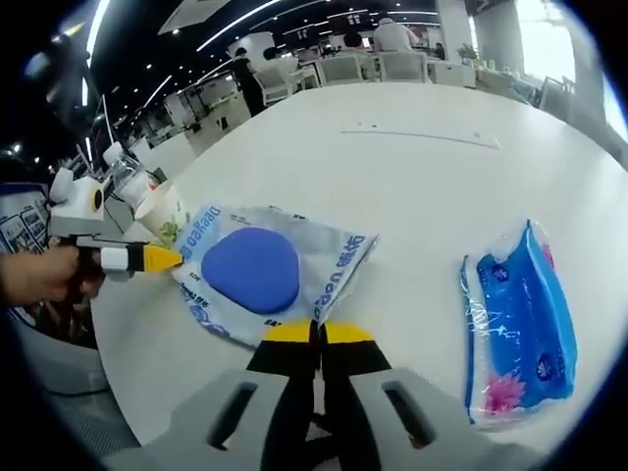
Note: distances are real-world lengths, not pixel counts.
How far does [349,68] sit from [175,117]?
15.527 feet

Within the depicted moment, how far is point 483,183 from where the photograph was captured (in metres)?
0.18

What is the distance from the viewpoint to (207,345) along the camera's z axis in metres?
0.14

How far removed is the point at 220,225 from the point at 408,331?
21.3 cm

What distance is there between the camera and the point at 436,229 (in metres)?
0.17

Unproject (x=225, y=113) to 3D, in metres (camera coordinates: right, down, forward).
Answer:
(-2.069, -2.641, 3.772)

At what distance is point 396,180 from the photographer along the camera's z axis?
0.22m

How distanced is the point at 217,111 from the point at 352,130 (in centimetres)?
486.9

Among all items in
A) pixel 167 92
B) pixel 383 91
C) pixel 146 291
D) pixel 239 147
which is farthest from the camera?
pixel 167 92

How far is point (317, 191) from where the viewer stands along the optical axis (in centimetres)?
24.5

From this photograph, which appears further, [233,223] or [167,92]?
[167,92]

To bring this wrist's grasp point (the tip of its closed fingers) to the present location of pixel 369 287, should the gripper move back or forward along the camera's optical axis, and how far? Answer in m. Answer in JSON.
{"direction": "forward", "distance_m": 0.021}

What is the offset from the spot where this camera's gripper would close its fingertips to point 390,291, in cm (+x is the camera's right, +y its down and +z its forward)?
(4.2, -1.1, 1.4)

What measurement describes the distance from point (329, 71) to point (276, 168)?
2.32 metres

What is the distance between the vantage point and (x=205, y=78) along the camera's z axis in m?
3.54

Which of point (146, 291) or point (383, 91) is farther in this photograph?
point (383, 91)

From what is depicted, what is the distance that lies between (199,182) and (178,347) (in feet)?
1.15

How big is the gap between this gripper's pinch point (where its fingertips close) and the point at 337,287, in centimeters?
1.9

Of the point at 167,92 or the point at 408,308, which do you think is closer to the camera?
the point at 408,308

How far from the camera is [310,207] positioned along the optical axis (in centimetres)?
22.9

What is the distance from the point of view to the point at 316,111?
50.2 centimetres

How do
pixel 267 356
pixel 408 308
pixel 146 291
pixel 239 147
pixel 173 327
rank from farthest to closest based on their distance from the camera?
1. pixel 239 147
2. pixel 146 291
3. pixel 173 327
4. pixel 408 308
5. pixel 267 356

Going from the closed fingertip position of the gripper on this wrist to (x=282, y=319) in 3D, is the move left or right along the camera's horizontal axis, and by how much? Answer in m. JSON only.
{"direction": "left", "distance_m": 0.038}

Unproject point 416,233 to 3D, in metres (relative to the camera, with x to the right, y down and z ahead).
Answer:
(0.087, 0.002, 0.170)

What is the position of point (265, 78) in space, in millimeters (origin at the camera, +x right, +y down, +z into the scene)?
(-673, -1976, 2080)

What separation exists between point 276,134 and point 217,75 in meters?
5.29

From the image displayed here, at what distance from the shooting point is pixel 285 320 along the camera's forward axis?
14.1 centimetres
